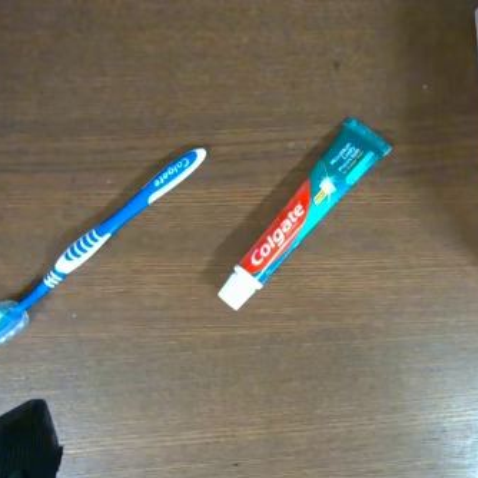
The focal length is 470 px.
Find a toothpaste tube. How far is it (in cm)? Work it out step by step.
Position in the image: (358, 149)
Edge pixels: (219, 293), (372, 132)
Apparent size = sqrt((372 - 219)^2 + (293 - 132)^2) = 222 px
True size ≈ 14.3 cm
Depth = focal length * true size / apparent size = 470 * 14.3 / 222 = 30.3 cm
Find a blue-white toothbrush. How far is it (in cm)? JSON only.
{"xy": [2, 321], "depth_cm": 28.1}
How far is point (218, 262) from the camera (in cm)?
30.3
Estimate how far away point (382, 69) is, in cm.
31.1
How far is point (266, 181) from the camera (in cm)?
30.5
